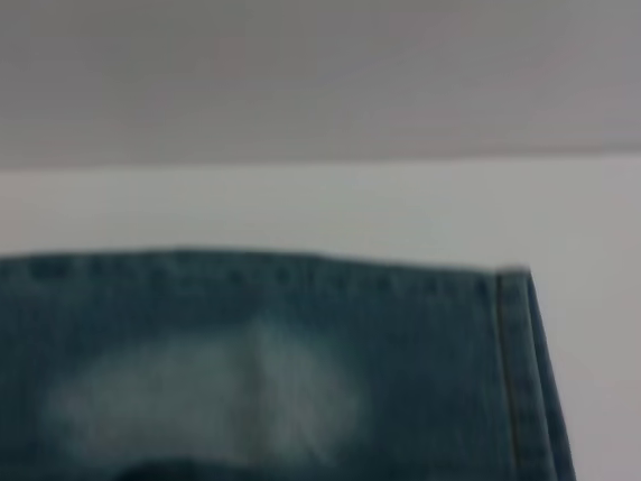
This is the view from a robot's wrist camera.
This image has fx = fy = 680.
- How far is point (x=577, y=146) from where the picture was taken? Tell me briefly.
- 0.463 m, roughly.
- how far away is point (x=178, y=85) from the camera in this shot
Tell me briefly.
- 0.456 m.
- I'd like to know the distance between point (x=178, y=85) and point (x=533, y=413). Tell me briefly.
- Close to 0.301 m.
- distance camera point (x=152, y=51)
Answer in a sentence.
- Its depth is about 0.437 m.
- the depth at point (x=7, y=55)? Answer in a sentence.
- It's 0.454 m away.
- Point (x=356, y=88) is how far from the camera? Tell me briefly.
- Somewhere near 0.442 m.
- distance from camera to point (x=457, y=424)? Answer in a sentence.
- It's about 0.327 m away.
- Would you say point (x=533, y=413) sits under 0.5 m away from the camera?
- Yes.
